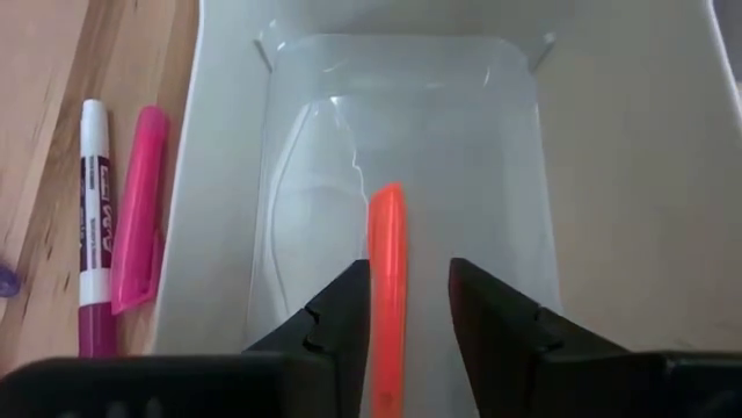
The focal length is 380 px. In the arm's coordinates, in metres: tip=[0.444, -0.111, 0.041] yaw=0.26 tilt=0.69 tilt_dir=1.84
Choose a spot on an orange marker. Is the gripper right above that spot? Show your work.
Orange marker: pixel (386, 279)
Where the gripper would land: (410, 285)
Error right in the picture ≈ -0.008 m
Error up in the picture ≈ 0.001 m
Picture right, in the arm's axes = (cos(yaw), sin(yaw)) = (cos(0.26), sin(0.26)) = (0.966, 0.257)
Picture up, in the arm's axes = (-sin(yaw), cos(yaw)) = (-0.257, 0.966)
Move = error right · picture right + error up · picture up = -0.008 · (0.966, 0.257) + 0.001 · (-0.257, 0.966) = (-0.008, -0.001) m
Goal = tip + move = (0.444, -0.111) + (-0.008, -0.001) = (0.436, -0.112) m
Distance to move = √((-0.008)² + (-0.001)²) = 0.008 m
Lined up (within 0.02 m)? 0.008 < 0.02, so yes
